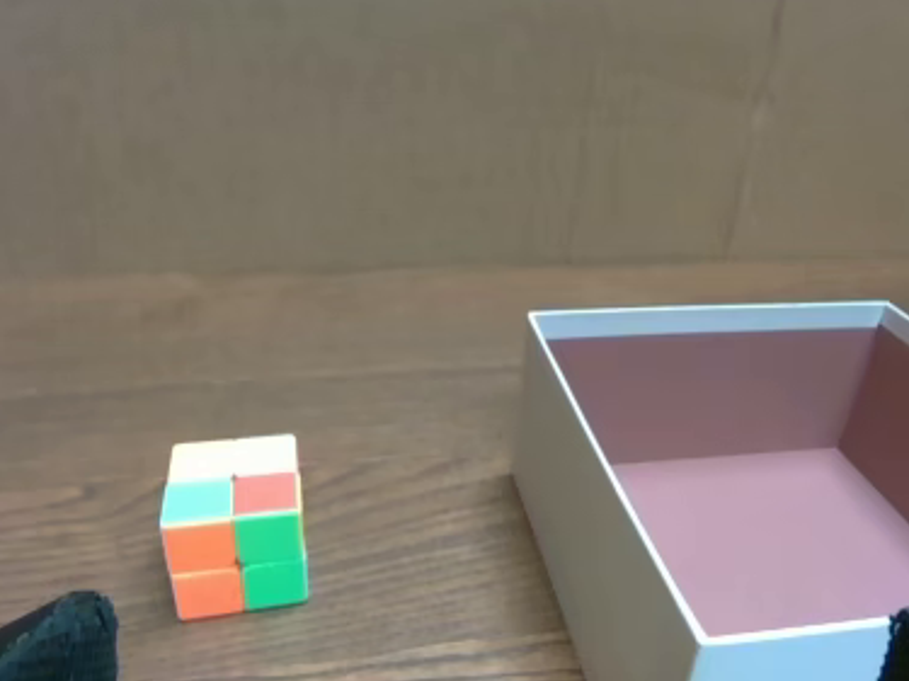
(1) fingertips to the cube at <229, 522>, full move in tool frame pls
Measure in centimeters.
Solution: left 9.9, down 10.7, forward 15.7
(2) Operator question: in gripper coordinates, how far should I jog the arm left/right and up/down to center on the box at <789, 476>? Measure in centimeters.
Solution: right 15.0, down 16.8
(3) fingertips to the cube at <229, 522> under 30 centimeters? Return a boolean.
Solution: True
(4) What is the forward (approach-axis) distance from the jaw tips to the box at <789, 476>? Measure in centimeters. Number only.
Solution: 27.5
